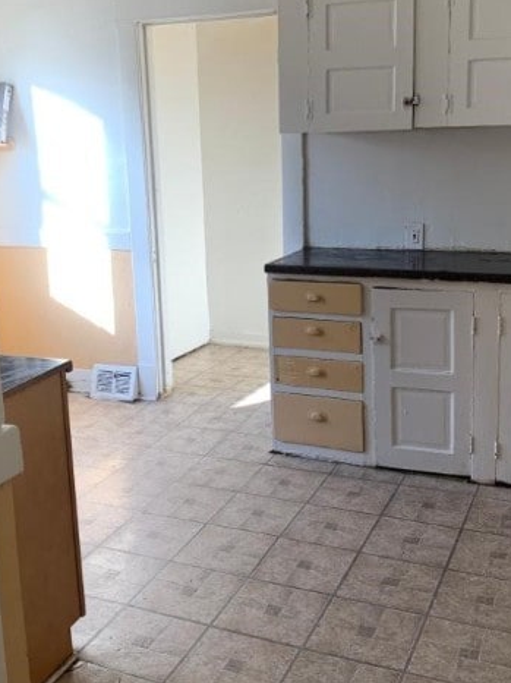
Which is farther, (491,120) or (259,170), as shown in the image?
(259,170)

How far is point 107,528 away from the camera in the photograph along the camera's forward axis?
3182 millimetres

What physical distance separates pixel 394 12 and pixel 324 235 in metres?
1.10

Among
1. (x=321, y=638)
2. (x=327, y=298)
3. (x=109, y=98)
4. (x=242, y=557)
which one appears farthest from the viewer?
(x=109, y=98)

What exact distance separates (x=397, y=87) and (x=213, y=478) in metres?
1.79

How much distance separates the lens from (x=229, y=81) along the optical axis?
17.1 ft

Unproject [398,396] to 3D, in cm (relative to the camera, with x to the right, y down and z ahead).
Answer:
(59, 23, 354)

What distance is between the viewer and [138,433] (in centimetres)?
417

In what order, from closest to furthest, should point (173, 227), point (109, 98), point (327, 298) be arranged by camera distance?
1. point (327, 298)
2. point (109, 98)
3. point (173, 227)

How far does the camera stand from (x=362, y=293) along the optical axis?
3.47m

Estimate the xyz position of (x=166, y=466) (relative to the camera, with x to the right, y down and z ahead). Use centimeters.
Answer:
(-40, 56, 375)

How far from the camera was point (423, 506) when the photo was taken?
332 centimetres

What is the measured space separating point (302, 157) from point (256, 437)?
1.35 metres

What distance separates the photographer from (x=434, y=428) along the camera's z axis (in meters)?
3.52

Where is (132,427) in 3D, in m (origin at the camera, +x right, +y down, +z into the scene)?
(-0.63, 0.43, 4.26)

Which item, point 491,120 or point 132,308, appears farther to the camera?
point 132,308

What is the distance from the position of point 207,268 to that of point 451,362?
2.54m

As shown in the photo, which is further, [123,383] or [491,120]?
[123,383]

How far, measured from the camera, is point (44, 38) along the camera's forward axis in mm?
4449

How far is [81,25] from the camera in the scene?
4337mm

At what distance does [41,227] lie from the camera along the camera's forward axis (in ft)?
15.6

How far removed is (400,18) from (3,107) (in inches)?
92.3

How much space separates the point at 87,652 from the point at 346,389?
1.61 m
